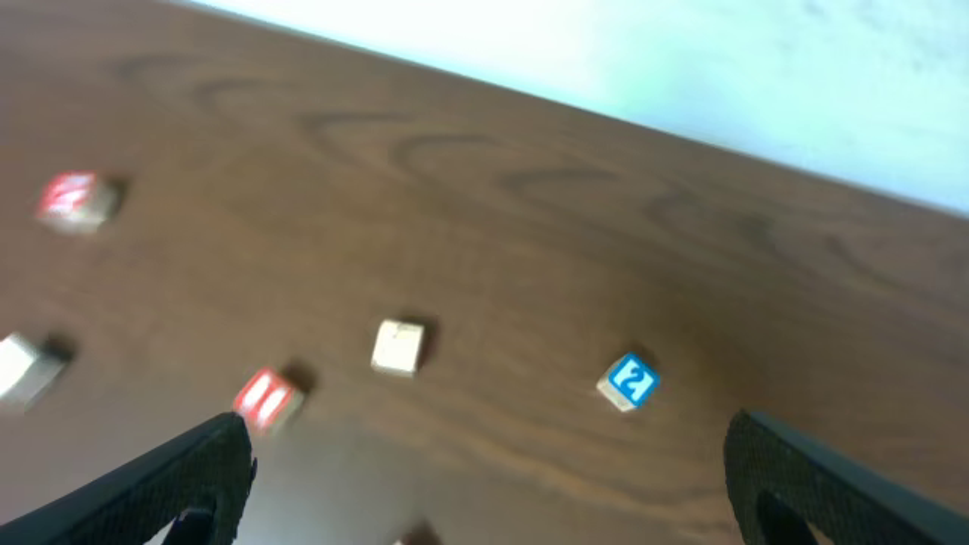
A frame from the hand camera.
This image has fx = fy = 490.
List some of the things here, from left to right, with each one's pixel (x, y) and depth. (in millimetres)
- red cube: [79, 202], 388 mm
- red cube: [268, 400], 338 mm
- white cube: [397, 348], 359 mm
- blue number cube: [630, 380], 358 mm

